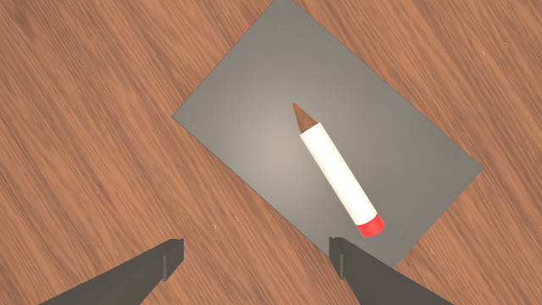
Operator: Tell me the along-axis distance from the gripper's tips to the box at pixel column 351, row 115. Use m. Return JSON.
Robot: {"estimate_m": 0.047}
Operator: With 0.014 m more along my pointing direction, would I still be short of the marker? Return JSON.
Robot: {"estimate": true}
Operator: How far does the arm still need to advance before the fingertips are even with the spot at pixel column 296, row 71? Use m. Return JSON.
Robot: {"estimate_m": 0.048}
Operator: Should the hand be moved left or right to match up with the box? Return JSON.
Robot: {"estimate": "right"}
